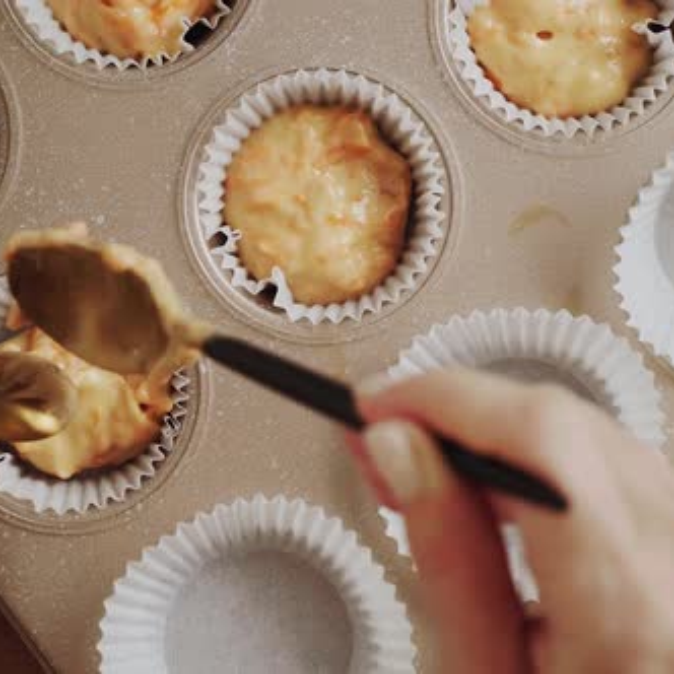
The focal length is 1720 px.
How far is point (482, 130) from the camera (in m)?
0.54
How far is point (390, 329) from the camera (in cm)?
53.0
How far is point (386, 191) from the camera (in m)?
0.55
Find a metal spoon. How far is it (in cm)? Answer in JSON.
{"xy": [161, 333], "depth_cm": 45.2}
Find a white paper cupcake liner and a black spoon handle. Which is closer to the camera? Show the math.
White paper cupcake liner: at (553, 354), depth ≈ 52.8 cm
Black spoon handle: at (350, 417), depth ≈ 37.2 cm
Comparison: 37.2 < 52.8
Closer to the camera: black spoon handle
